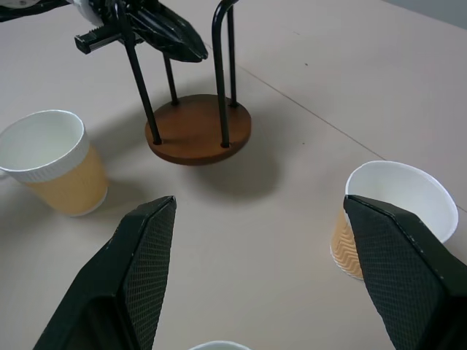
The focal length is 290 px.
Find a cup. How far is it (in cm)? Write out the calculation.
Location: (47, 153)
Edge pixels: (27, 116), (74, 215)
Span in pixels = sqrt((74 - 27)^2 + (215 - 116)^2) = 110 px
Real span ≈ 10.2 cm
Distance = focal length * real span / span in pixels = 290 * 10.2 / 110 = 26.9 cm
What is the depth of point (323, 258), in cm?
26.1
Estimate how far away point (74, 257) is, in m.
0.264
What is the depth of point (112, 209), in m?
0.292
